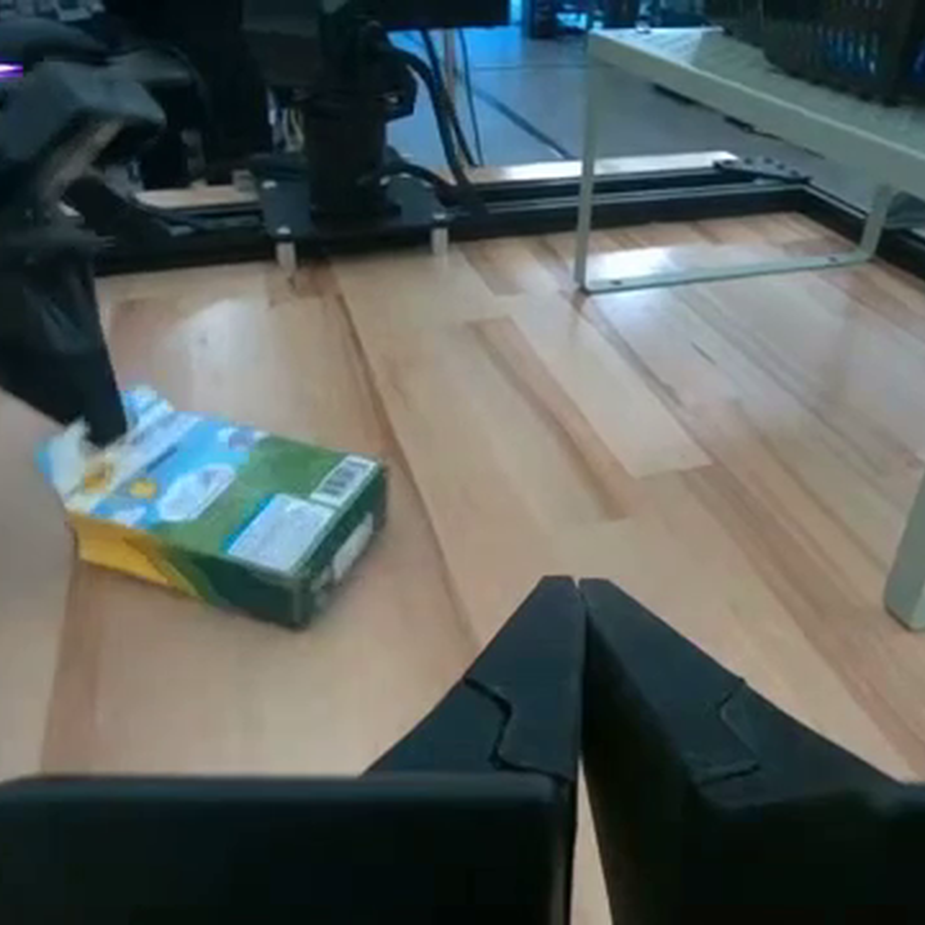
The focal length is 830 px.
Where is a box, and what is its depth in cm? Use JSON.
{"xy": [235, 512], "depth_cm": 30.1}
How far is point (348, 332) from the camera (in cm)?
48.8
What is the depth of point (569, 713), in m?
0.07
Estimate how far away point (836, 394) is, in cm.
44.0
